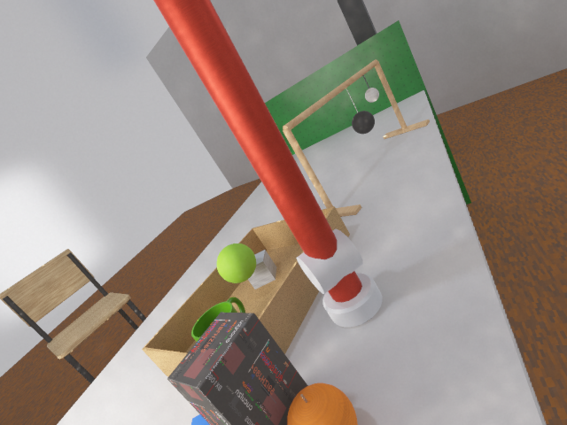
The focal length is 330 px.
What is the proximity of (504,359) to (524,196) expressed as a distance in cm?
153.7

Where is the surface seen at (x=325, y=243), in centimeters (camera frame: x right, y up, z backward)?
(5.6, -4.1, -43.4)

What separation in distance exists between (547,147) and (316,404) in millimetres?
2100

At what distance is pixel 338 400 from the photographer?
12.60 inches

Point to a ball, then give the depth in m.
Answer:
(363, 122), 0.937 m

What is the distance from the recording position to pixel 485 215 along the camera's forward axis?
1.56 metres

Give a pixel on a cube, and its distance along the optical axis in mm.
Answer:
(263, 270), 699 mm

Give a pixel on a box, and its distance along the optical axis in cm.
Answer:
[237,374], 31.8 cm

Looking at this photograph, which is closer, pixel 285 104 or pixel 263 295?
pixel 263 295

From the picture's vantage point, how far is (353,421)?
315 millimetres

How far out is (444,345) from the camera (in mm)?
370

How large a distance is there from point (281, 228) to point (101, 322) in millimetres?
1515

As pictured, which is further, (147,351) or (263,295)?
(263,295)

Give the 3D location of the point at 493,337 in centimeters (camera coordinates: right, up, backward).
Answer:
(22.5, -13.4, -34.8)

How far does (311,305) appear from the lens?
1.857ft

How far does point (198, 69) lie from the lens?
0.34 meters

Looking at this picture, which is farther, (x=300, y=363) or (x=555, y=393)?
(x=555, y=393)

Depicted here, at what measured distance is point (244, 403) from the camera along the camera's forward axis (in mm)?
317

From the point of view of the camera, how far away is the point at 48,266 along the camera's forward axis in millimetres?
1991

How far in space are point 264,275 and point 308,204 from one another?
335 mm
